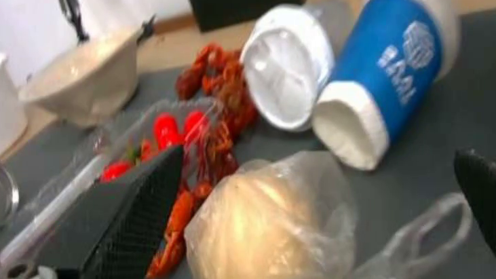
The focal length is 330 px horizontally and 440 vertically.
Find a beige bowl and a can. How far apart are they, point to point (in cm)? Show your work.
Beige bowl: pixel (88, 82), depth ≈ 42.4 cm
Can: pixel (400, 48), depth ≈ 24.7 cm
Gap across the image ≈ 34.6 cm
Depth gap = 42.4 - 24.7 = 17.7 cm
Distance = sqrt(gap across the image^2 + depth gap^2) = sqrt(34.6^2 + 17.7^2) = 38.9 cm
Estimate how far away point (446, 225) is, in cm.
20.2
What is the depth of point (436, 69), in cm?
26.9
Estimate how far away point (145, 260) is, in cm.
9.2
